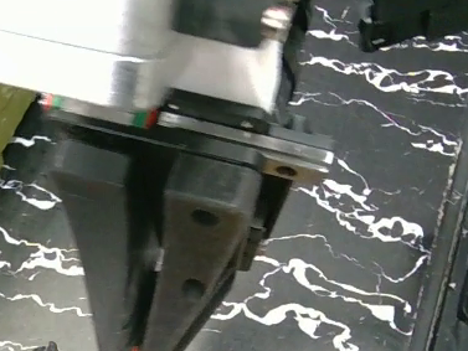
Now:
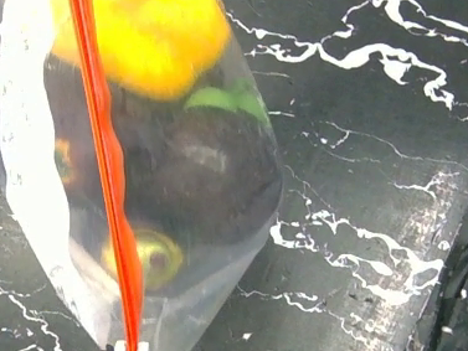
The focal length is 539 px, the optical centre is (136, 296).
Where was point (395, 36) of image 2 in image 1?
[304, 297]
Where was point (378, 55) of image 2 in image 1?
[292, 313]
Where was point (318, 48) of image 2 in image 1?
[242, 308]
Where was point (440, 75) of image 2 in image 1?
[344, 330]
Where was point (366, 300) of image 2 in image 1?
out of view
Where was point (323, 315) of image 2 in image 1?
out of view
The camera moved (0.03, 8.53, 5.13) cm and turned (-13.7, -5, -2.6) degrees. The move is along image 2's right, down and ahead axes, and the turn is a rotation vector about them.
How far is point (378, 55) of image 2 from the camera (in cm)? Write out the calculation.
Same point in image 1: (292, 313)
Lens distortion: small
Corrected for the turn = (292, 313) rotated by (13.7, 5, 2.6) degrees = (350, 190)
Shift in y = 190 - 55 = 135 px
Pixels from centre = 190 - 296 = -106 px
Depth = (focal length * move down - pixels from centre * move ahead) / shift = (539 * 8.53 - (-106) * 5.13) / 135 = (4597.67 - (-543.78)) / 135 = 5141.45 / 135 = 38.1 cm
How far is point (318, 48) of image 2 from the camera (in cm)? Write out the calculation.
Same point in image 1: (242, 308)
Lens distortion: small
Corrected for the turn = (242, 308) rotated by (13.7, 5, 2.6) degrees = (297, 182)
Shift in y = 182 - 48 = 134 px
Pixels from centre = 182 - 296 = -114 px
Depth = (focal length * move down - pixels from centre * move ahead) / shift = (539 * 8.53 - (-114) * 5.13) / 134 = (4597.67 - (-584.82)) / 134 = 5182.49 / 134 = 38.7 cm
